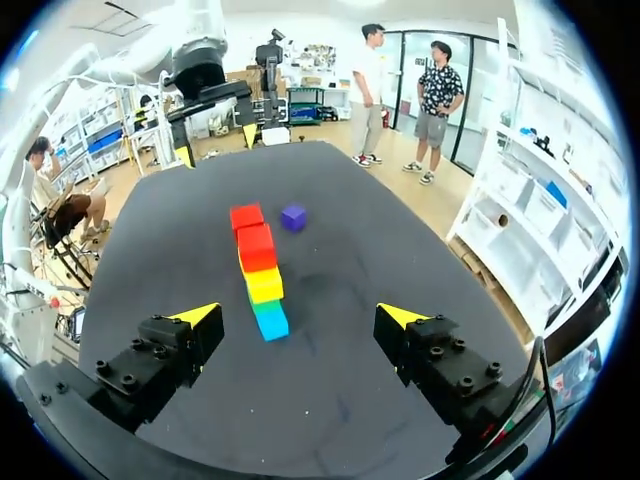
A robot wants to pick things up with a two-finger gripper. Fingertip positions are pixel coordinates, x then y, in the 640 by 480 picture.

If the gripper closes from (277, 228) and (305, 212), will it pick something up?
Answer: Yes

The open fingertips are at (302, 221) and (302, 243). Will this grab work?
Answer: No

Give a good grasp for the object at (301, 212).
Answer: [[278, 232], [310, 213]]

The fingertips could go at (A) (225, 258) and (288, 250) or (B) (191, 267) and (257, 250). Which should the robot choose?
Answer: A

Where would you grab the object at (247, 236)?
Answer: [[233, 265], [285, 254]]

